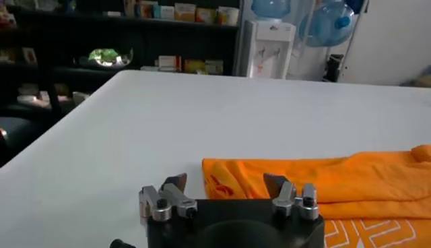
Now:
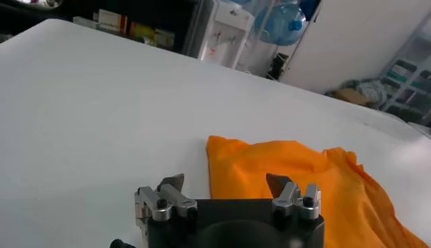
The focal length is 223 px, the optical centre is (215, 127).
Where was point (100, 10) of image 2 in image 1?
[160, 56]
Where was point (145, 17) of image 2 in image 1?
[195, 53]
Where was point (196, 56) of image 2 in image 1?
[244, 75]
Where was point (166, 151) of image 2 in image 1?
[208, 153]
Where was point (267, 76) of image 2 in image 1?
[322, 80]
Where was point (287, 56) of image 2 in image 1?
[341, 56]
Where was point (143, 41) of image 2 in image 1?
[196, 73]
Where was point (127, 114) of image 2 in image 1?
[177, 129]
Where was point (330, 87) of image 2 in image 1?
[405, 78]
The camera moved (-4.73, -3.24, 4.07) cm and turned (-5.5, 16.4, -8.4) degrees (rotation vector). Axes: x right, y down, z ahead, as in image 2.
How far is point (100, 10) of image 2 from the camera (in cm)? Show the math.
Same point in image 1: (160, 56)
Lens distortion: small
Without the rotation = (160, 56) rotated by (5.5, -16.4, 8.4) degrees = (96, 8)
Parallax in x = 96 − 100 = -4 px, too small to triangulate
Estimated depth ≈ 144.9 cm
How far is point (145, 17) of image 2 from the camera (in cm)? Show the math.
Same point in image 1: (195, 53)
Lens distortion: small
Without the rotation = (195, 53) rotated by (5.5, -16.4, 8.4) degrees = (139, 15)
Parallax in x = 139 − 145 = -6 px, too small to triangulate
Estimated depth ≈ 160.1 cm
